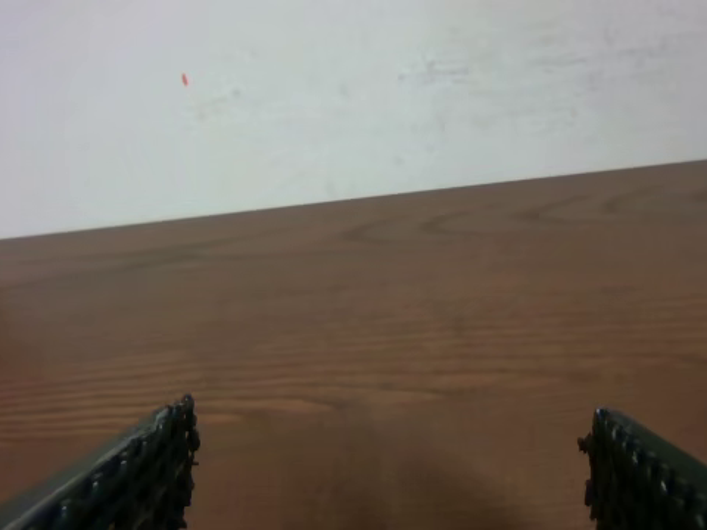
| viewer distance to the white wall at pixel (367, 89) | 56.9 centimetres |
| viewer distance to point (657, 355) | 31.8 centimetres |
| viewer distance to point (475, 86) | 56.2 centimetres |
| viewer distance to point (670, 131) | 58.5 centimetres |
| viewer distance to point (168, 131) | 60.1 centimetres |
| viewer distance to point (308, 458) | 29.5 centimetres |
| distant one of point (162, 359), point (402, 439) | point (162, 359) |
